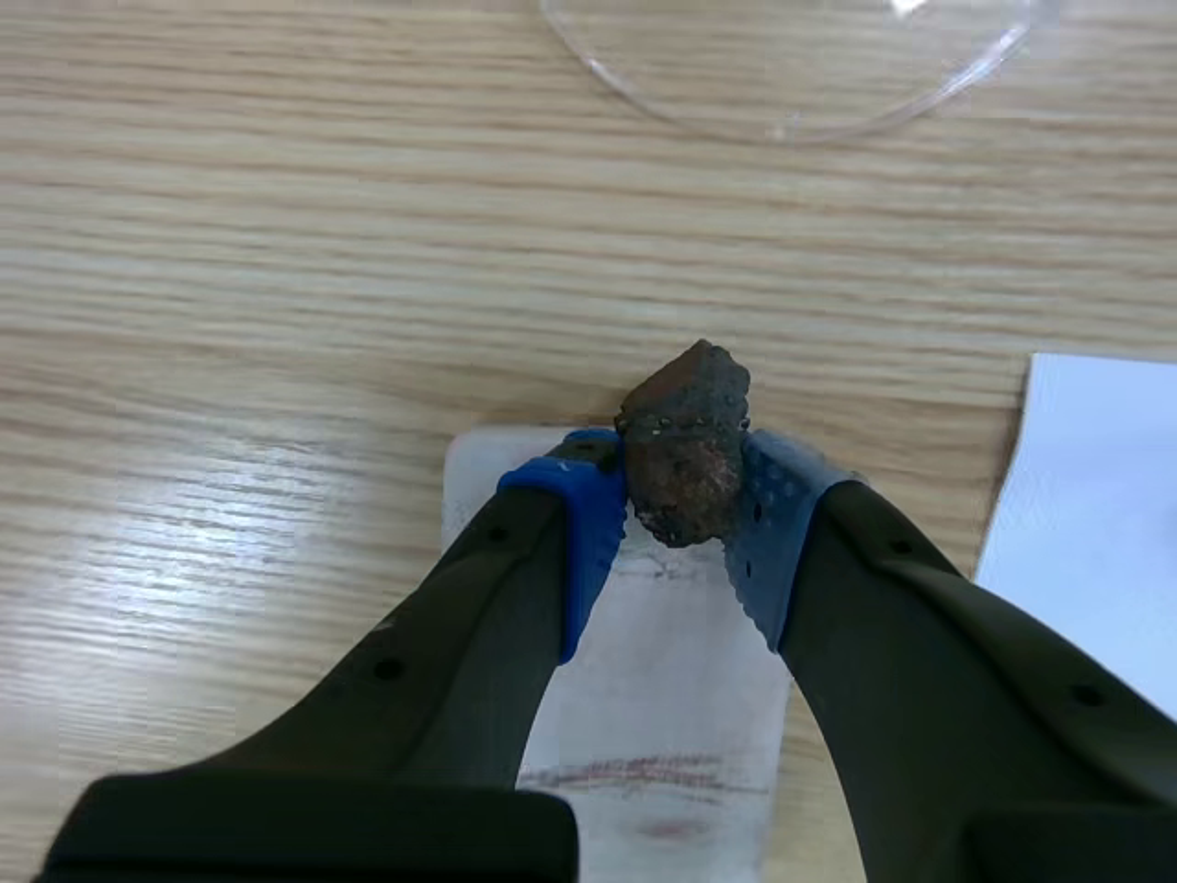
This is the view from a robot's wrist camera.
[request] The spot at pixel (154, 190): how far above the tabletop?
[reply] 0 mm
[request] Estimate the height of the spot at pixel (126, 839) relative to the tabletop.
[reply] 89 mm
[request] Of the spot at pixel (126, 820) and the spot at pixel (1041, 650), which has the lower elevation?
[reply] the spot at pixel (1041, 650)
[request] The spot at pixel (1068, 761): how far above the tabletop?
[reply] 65 mm
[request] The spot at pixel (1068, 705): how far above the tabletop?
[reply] 59 mm
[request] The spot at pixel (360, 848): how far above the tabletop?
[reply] 88 mm
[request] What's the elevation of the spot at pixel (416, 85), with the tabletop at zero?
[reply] 0 mm
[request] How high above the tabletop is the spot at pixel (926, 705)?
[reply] 46 mm
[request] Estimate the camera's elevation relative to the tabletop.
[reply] 124 mm
